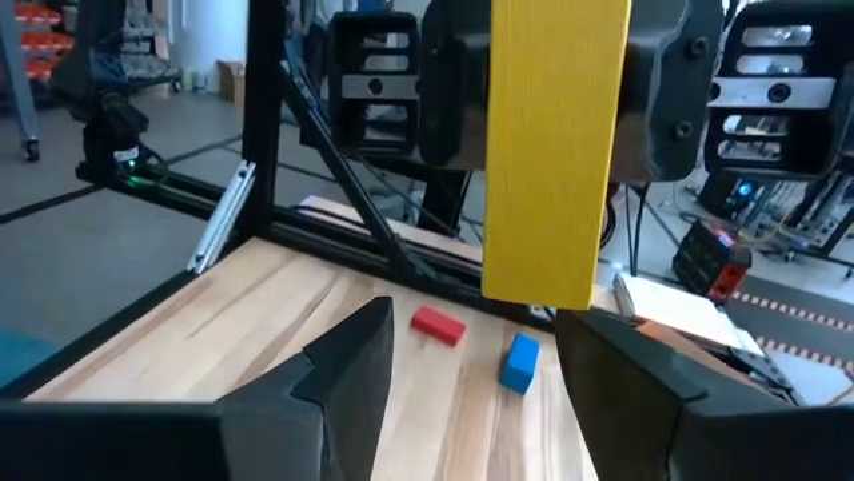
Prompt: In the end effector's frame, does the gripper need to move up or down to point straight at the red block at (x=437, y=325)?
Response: down

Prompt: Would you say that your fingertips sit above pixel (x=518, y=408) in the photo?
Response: yes

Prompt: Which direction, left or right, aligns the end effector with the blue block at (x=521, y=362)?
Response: right

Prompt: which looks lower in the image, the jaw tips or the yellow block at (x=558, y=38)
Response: the jaw tips

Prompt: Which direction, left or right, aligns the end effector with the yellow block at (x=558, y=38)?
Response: right

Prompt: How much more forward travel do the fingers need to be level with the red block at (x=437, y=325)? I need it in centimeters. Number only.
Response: 35

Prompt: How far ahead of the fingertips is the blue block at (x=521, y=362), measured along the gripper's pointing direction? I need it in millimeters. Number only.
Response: 293

